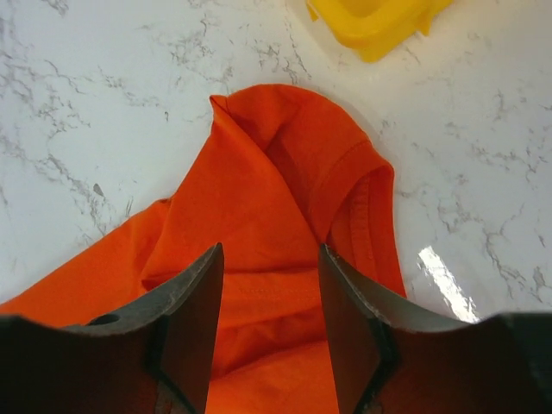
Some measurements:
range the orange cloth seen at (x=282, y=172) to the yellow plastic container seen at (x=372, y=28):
10 centimetres
